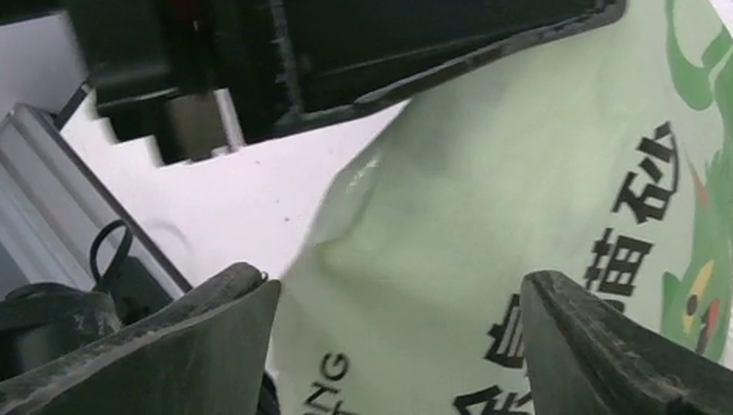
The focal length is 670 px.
How far is point (x=306, y=401) away from point (x=19, y=133)?
[A] 23.8cm [B] 11.1cm [C] 50.8cm
Answer: C
Which is further into the scene, point (x=109, y=364) or point (x=19, y=133)?
[A] point (x=19, y=133) [B] point (x=109, y=364)
Answer: A
Calculate the distance from point (x=109, y=364) to point (x=534, y=216).
[A] 9.6cm [B] 13.9cm
Answer: A
Which one is less deep in the scene, point (x=306, y=401) or point (x=206, y=141)?
[A] point (x=306, y=401) [B] point (x=206, y=141)
Answer: B
Quick one: depth of point (x=534, y=216)?
[A] 15.2cm [B] 25.6cm [C] 9.0cm
Answer: A
Could you tell me how far apart point (x=415, y=333) and point (x=206, y=141) really are?
[A] 8.3cm [B] 16.5cm [C] 4.2cm
Answer: A
